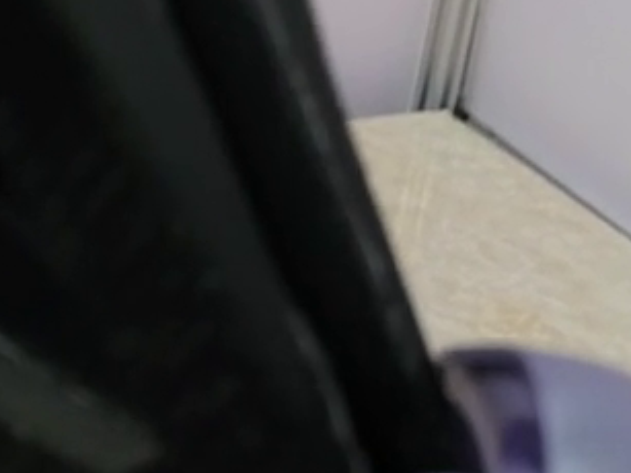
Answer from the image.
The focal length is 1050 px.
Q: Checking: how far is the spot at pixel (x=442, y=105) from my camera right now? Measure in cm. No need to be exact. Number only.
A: 101
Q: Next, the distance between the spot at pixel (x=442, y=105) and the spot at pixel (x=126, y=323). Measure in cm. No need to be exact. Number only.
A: 96
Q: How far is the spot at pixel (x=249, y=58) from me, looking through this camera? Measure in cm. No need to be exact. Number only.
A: 7
